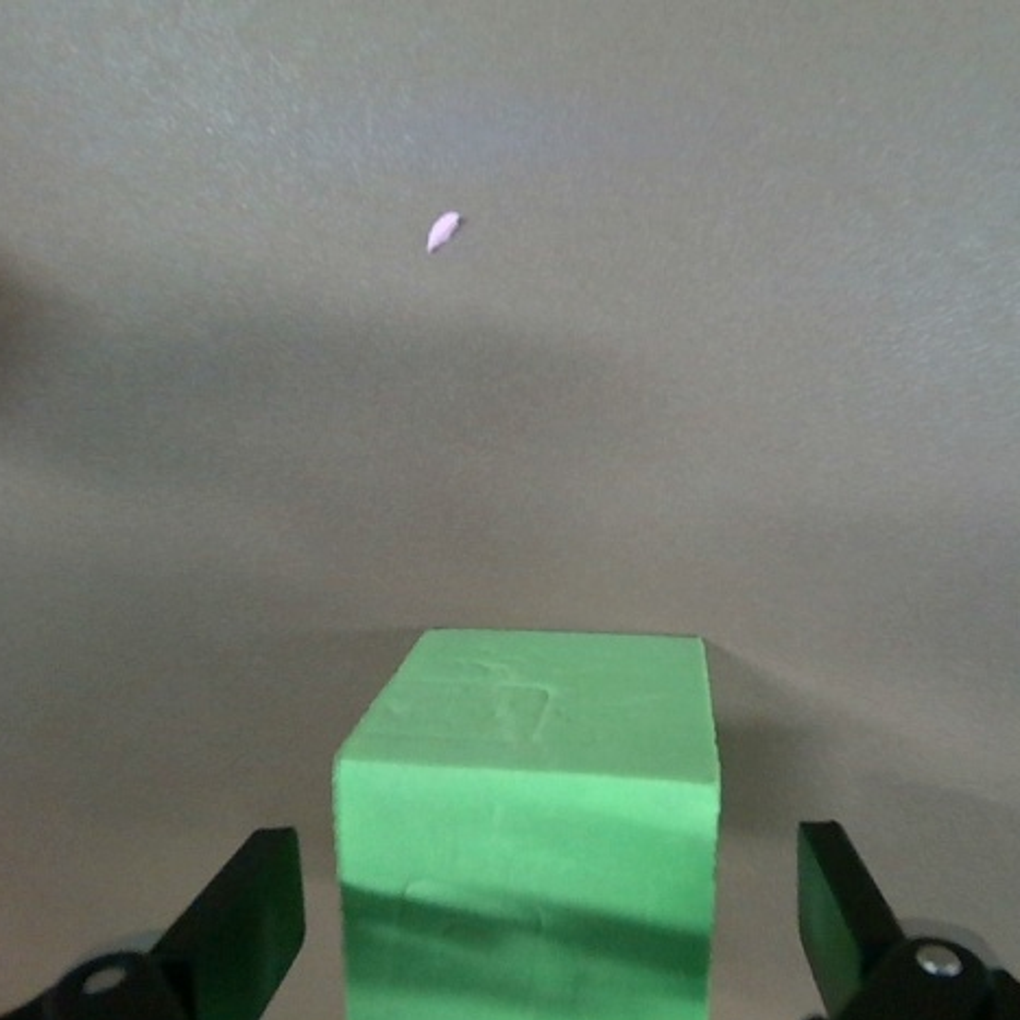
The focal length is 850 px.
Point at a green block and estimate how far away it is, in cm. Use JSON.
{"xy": [527, 780], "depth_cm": 11.9}
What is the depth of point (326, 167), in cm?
16.4
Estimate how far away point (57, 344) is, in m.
0.177
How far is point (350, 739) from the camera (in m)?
0.129
